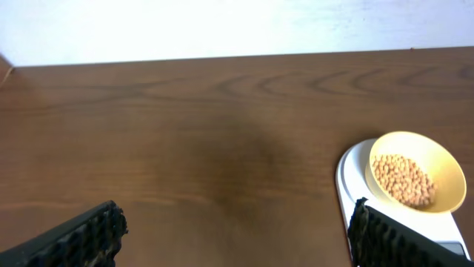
Prompt: What is the Euclidean distance from the gripper fingertips to the scale at pixel 435,225? No need to be exact. Reply in plain English.
Response: 38 cm away.

Prompt: Is the bowl at pixel 407,144 to the gripper's left or to its right? Reply in plain English.
Response: Going by the photo, right.

Prompt: How far ahead of the fingertips is the bowl at pixel 407,144, measured along the gripper's pointing direction? No need to be exact. Reply in plain English.
Response: About 24 cm.

